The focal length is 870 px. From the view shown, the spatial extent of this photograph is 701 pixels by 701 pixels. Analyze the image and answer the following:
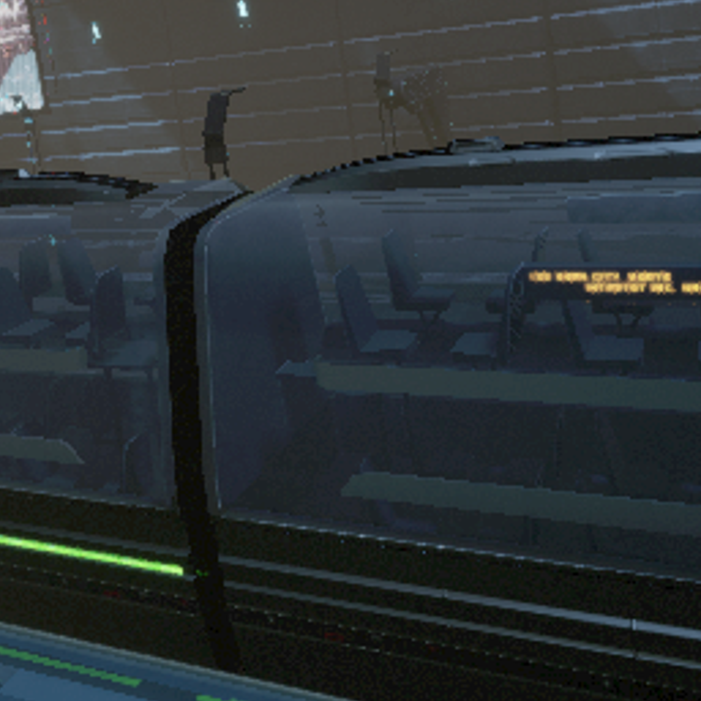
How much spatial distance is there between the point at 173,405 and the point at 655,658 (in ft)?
14.8

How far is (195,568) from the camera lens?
905 centimetres

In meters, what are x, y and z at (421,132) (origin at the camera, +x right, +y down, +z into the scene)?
(2.05, -6.34, 24.39)

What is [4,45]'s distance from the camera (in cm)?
2903

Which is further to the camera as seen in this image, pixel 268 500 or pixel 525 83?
pixel 525 83

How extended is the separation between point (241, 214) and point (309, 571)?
3316mm

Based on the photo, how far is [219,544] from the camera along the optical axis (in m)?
8.78

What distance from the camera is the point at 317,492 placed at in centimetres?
1024

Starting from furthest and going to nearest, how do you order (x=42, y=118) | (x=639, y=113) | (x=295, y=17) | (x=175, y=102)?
(x=42, y=118)
(x=175, y=102)
(x=295, y=17)
(x=639, y=113)

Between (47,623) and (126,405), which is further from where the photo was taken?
(126,405)

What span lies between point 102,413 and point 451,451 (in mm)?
4480

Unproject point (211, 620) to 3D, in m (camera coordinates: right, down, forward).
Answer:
(-1.38, 2.50, 9.39)

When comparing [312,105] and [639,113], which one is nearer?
[639,113]

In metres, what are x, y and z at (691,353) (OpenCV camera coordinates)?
(3.03, -0.05, 8.05)

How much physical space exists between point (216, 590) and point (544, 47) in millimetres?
17674

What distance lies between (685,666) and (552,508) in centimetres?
141

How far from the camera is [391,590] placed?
8.11m

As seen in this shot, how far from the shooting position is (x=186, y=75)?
1043 inches

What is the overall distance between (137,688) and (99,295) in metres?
5.05

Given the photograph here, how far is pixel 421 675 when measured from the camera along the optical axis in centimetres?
843

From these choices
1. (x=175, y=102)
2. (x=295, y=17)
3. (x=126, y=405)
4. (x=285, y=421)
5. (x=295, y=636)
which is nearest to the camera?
(x=295, y=636)

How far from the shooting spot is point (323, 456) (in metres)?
10.9

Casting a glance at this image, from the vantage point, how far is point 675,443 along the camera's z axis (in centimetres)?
938
